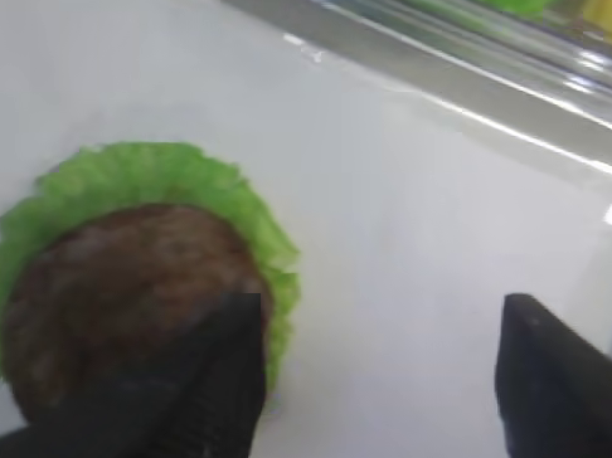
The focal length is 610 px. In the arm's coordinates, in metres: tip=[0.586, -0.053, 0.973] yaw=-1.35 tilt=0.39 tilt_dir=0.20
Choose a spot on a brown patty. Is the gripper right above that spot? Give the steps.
Brown patty: pixel (120, 283)
Where the gripper would land: (377, 278)
Error right in the picture ~ -0.084 m
Error up in the picture ~ 0.003 m
Picture right, in the arm's axes = (cos(yaw), sin(yaw)) = (cos(-1.35), sin(-1.35)) = (0.219, -0.976)
Picture up, in the arm's axes = (-sin(yaw), cos(yaw)) = (0.976, 0.219)
Move = error right * picture right + error up * picture up = -0.084 * (0.219, -0.976) + 0.003 * (0.976, 0.219) = (-0.015, 0.083) m
Goal = tip + move = (0.586, -0.053) + (-0.015, 0.083) = (0.571, 0.030) m
Length of the move = sqrt((-0.015)**2 + 0.083**2) = 0.084 m
Lined up (within 0.02 m)? 0.084 >= 0.02, so no
